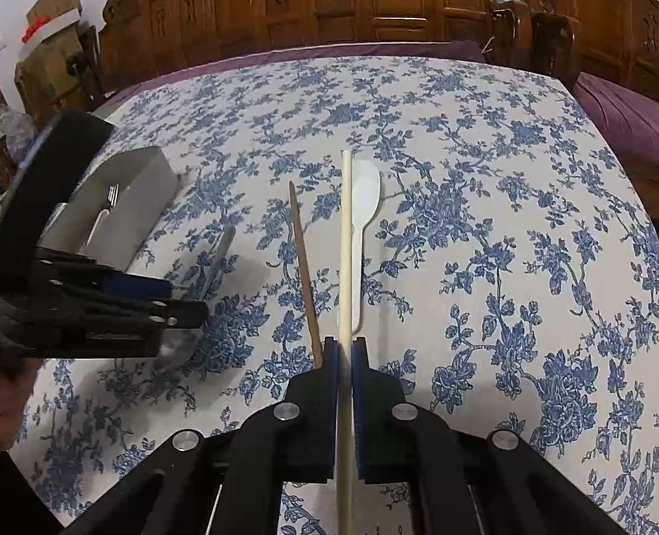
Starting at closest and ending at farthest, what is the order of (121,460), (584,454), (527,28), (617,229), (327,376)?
(327,376) → (584,454) → (121,460) → (617,229) → (527,28)

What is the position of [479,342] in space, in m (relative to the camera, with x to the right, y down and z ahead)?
(0.093, 0.047, 0.182)

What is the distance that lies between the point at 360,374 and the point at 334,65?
59.2 centimetres

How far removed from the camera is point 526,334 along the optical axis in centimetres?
17.9

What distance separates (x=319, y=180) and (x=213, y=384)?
20.4 cm

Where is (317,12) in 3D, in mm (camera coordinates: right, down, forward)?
(-58, -996, 974)

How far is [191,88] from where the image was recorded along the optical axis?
1.985ft

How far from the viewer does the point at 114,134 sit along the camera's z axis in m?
0.55

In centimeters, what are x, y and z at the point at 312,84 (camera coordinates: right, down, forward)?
(-3.1, -30.3, 47.3)

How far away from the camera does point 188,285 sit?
9.76 inches

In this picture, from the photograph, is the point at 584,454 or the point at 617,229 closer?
the point at 584,454

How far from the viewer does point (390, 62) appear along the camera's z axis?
1.656ft

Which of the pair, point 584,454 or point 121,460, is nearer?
point 584,454

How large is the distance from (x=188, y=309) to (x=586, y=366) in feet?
0.86

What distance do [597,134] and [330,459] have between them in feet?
1.65

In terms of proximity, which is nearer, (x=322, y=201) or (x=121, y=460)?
(x=121, y=460)

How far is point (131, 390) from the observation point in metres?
0.20

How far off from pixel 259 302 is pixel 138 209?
0.17 m

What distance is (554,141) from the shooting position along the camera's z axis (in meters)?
0.30

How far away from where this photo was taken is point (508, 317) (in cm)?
18.8

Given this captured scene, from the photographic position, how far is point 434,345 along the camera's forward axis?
18.7 cm

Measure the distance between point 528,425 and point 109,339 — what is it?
22.0 cm

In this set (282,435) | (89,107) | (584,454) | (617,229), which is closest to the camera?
(282,435)
